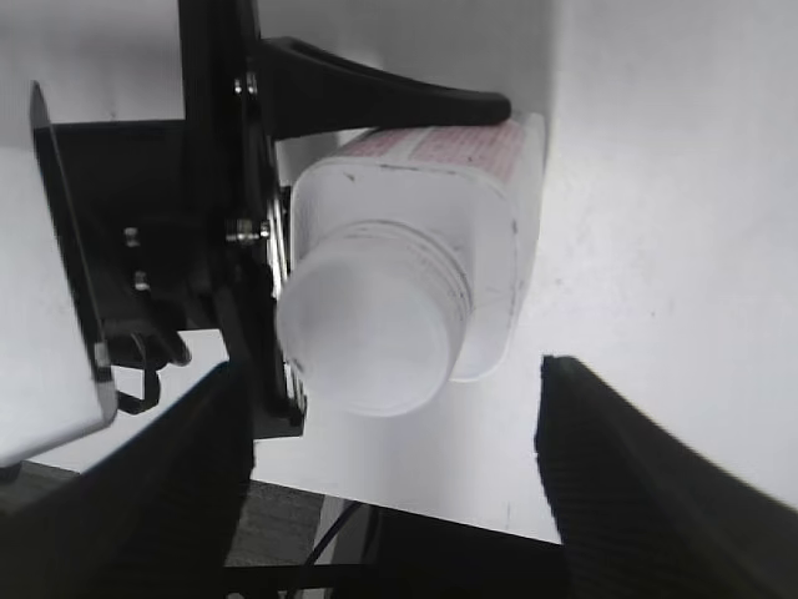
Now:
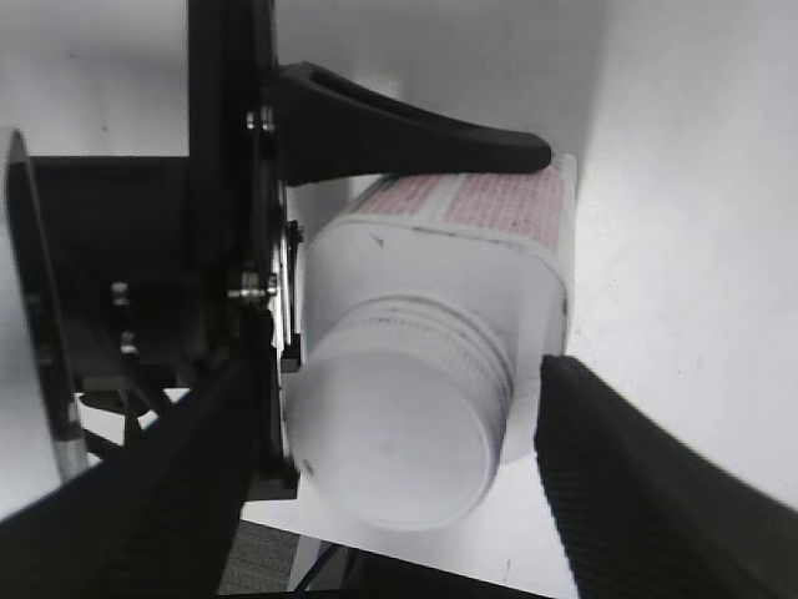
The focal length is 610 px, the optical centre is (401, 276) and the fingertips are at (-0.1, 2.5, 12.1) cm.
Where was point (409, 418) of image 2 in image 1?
[380, 314]
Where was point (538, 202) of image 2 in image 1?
[495, 145]
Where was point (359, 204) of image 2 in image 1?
[337, 151]
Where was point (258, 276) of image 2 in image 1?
[252, 222]
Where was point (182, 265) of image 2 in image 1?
[183, 210]
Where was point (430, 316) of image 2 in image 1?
[395, 233]
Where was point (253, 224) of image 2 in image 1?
[245, 178]
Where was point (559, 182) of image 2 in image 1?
[520, 133]
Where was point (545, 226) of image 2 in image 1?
[499, 162]
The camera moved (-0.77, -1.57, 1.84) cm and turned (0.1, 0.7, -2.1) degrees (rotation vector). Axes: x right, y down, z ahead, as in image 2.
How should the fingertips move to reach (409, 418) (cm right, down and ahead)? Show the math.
In image 1: (380, 314)
Lens distortion: small
Corrected for the turn = (380, 314) rotated by (-0.1, -0.7, 2.1) degrees = (371, 314)
Disparity in y = 314 − 418 = -104 px
Pixels from centre = 314 − 276 = 38 px
Depth = (focal length × move down − pixels from centre × move ahead) ÷ disparity = (610 × (-1.57) − 38 × 1.84) ÷ (-104) = (-957.7 − 69.92) ÷ (-104) = -1027.62 ÷ (-104) = 9.9 cm
Right of the camera = (x − centre x) × depth ÷ focal length = (409 − 401) × 9.9 ÷ 610 = 0.1 cm
Down from the camera = (y − centre y) × depth ÷ focal length = (418 − 276) × 9.9 ÷ 610 = 2.3 cm
Offset = (right, down, depth) − fingertips = (0.1, 2.3, 9.9) − (-0.1, 2.5, 12.1) = (0.2, -0.2, -2.2) cm
Would closing now pinch that exact spot? maybe
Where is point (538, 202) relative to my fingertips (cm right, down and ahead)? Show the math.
In image 1: (495, 145)
Lens distortion: small
Corrected for the turn = (495, 145) rotated by (-0.1, -0.7, 2.1) degrees = (492, 150)
Disparity in y = 150 − 202 = -52 px
Pixels from centre = 150 − 276 = -126 px
Depth = (focal length × move down − pixels from centre × move ahead) ÷ disparity = (610 × (-1.57) − (-126) × 1.84) ÷ (-52) = (-957.7 − (-231.84)) ÷ (-52) = -725.86 ÷ (-52) = 14.0 cm
Right of the camera = (x − centre x) × depth ÷ focal length = (538 − 401) × 14.0 ÷ 610 = 3.1 cm
Down from the camera = (y − centre y) × depth ÷ focal length = (202 − 276) × 14.0 ÷ 610 = -1.7 cm
Offset = (right, down, depth) − fingertips = (3.1, -1.7, 14.0) − (-0.1, 2.5, 12.1) = (3.2, -4.2, 1.9) cm
Would closing now pinch that exact spot? no
